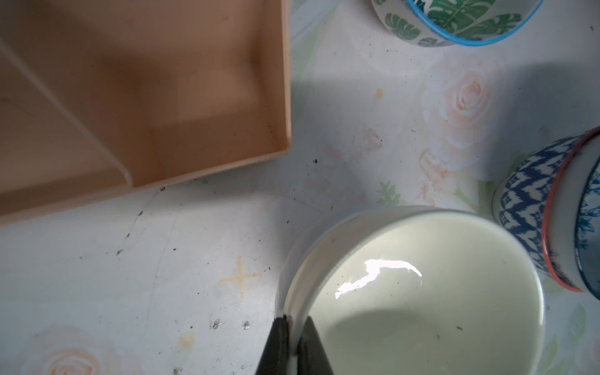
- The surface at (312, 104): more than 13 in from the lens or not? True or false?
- False
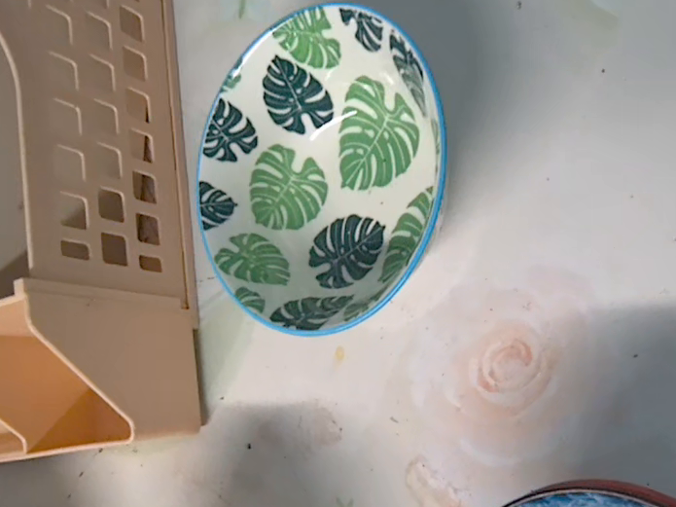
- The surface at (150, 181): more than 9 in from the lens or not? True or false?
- True
